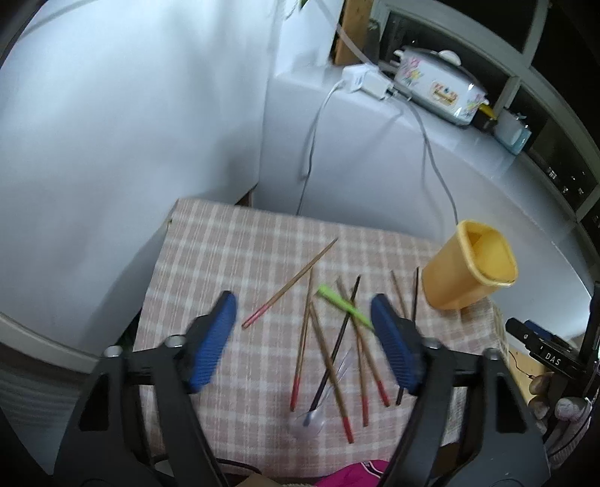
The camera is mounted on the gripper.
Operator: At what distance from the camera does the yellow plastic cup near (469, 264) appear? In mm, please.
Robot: Approx. 257 mm
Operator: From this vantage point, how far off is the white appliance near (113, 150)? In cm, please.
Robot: Approx. 19.6 cm
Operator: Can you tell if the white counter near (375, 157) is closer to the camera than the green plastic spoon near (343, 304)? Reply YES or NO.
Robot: NO
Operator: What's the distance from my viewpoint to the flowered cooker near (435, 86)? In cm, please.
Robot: Approx. 39.0 cm
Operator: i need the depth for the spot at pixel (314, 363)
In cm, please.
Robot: Approx. 27.1 cm
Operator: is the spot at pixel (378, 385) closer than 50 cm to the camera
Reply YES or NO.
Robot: YES
